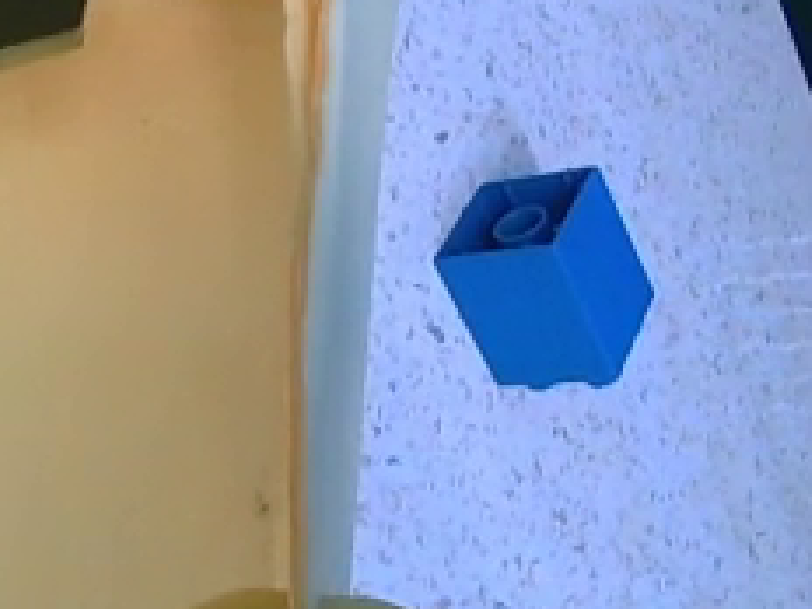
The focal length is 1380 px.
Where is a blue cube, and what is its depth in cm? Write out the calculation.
Position in the image: (540, 264)
Endpoints: (503, 182), (592, 383)
Size in pixels = √((592 - 503)² + (383 - 182)²) = 220 px
Actual size ≈ 5.2 cm
Distance = focal length × actual size / size in pixels = 1380 × 5.2 / 220 = 32.6 cm
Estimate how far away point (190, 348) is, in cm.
12.8
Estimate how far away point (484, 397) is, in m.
0.324
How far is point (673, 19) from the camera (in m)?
0.447
